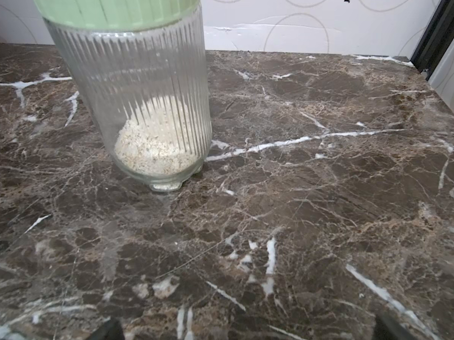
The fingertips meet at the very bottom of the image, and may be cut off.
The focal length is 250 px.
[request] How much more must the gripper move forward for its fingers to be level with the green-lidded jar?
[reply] The fingertips would draw even with the green-lidded jar after a forward move of 6.2 cm.
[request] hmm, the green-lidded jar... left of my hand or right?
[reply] With respect to the fingers, the green-lidded jar is located on the left.
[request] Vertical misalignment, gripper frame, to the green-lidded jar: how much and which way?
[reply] The gripper's vertical error to the green-lidded jar, expressed in its own frame, is 10.2 cm up.
